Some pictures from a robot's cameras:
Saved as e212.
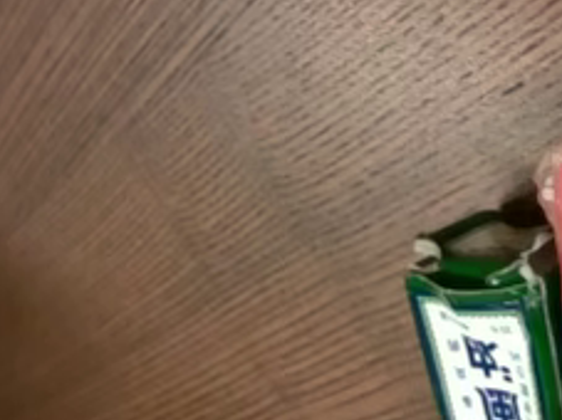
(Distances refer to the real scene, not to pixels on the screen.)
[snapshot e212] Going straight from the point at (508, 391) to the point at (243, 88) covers 3.6 in.
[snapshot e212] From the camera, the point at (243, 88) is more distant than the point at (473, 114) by 1.4 in.
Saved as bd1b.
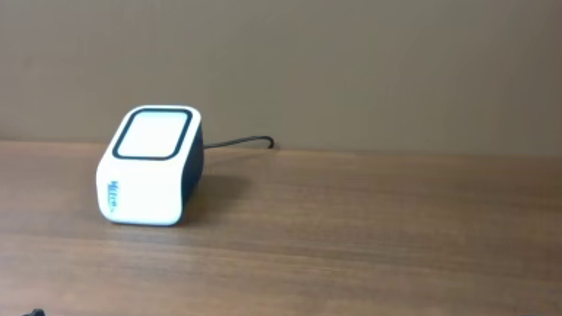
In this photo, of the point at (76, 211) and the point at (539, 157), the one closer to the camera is the point at (76, 211).
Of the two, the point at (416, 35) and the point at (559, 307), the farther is the point at (416, 35).
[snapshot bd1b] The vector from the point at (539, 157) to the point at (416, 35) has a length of 8.9 in.
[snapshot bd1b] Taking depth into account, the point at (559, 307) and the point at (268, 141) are 15.5 in apart.
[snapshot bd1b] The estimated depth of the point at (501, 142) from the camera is 23.6 in.
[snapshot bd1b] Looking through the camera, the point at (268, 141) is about 25.5 in away.
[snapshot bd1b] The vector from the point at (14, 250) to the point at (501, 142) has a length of 22.3 in.
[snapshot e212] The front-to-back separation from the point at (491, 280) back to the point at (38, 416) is 7.2 in.
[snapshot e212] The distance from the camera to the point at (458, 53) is 5.7 in.
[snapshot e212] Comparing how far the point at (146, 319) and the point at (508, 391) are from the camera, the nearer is the point at (508, 391).
